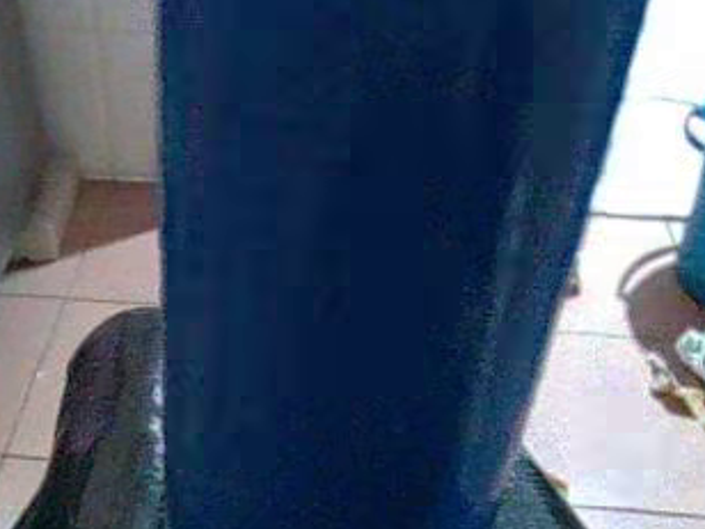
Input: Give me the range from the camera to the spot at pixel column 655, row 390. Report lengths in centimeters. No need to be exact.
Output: Seen from the camera, the spot at pixel column 655, row 390 lies at a depth of 120 centimeters.
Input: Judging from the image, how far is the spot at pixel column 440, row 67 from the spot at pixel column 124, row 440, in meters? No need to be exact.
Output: The estimated distance from the spot at pixel column 124, row 440 to the spot at pixel column 440, row 67 is 0.04 meters.
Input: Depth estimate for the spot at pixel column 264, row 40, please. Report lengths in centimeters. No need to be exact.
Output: The spot at pixel column 264, row 40 has a depth from the camera of 5 centimeters.
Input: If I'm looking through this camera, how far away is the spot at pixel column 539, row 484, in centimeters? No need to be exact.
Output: The spot at pixel column 539, row 484 has a depth from the camera of 7 centimeters.
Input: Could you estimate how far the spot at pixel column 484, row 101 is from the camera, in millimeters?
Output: The camera sees the spot at pixel column 484, row 101 at a depth of 50 millimeters.
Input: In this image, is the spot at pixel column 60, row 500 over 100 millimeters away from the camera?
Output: No.
